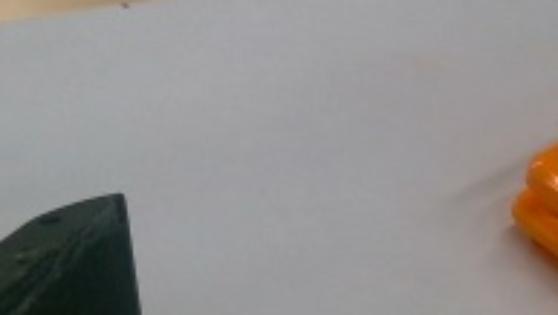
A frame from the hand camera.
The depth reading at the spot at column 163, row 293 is 25.7 centimetres.
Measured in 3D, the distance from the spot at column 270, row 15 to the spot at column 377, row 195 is 19.3 centimetres.
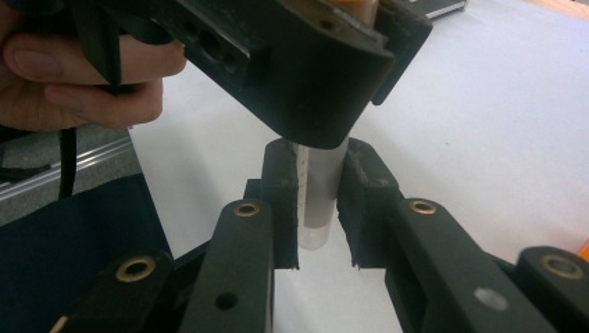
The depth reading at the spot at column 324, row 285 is 17.0 centimetres.
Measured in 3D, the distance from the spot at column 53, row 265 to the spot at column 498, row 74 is 40.6 centimetres.
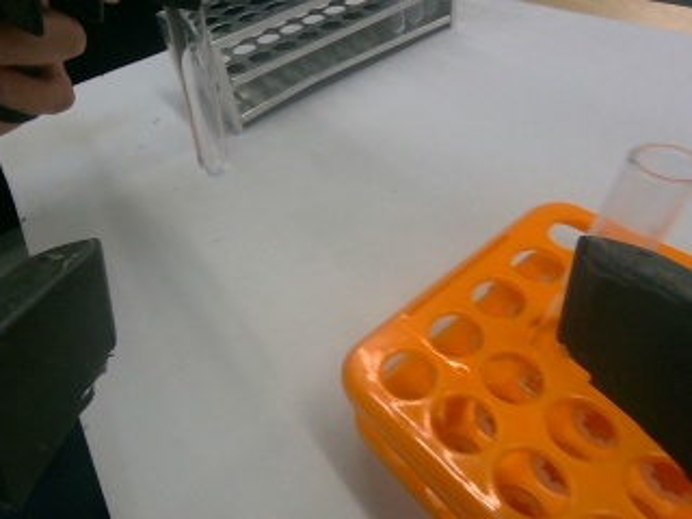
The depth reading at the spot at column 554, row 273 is 18.0 centimetres.
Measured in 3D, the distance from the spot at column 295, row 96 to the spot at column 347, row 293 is 22.3 centimetres.
